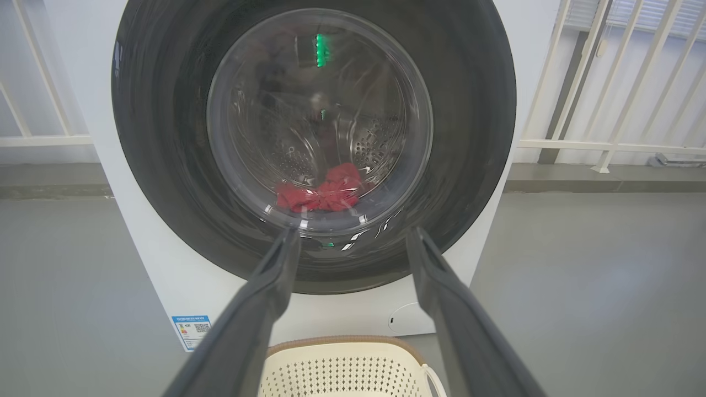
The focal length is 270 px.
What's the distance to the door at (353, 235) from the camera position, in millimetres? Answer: 417 millimetres
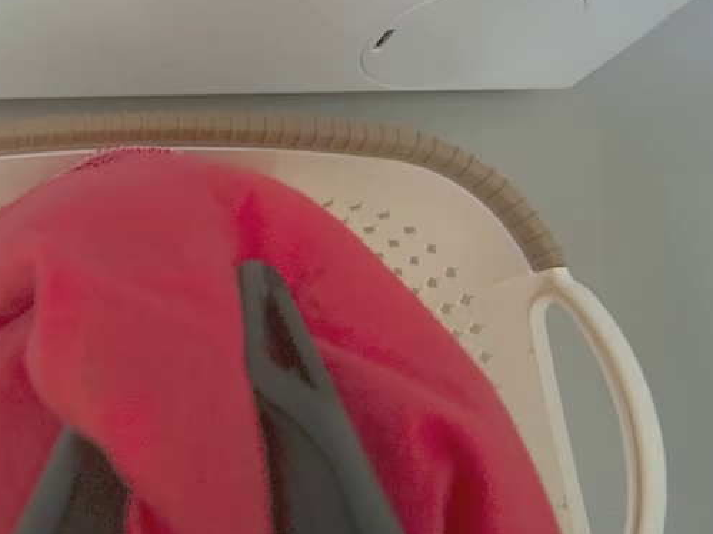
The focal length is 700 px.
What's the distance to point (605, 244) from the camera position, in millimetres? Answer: 472 millimetres
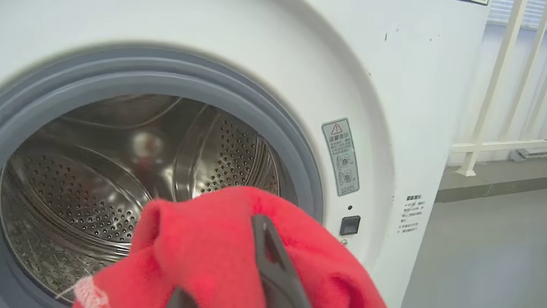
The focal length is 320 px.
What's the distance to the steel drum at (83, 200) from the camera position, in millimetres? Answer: 506 millimetres
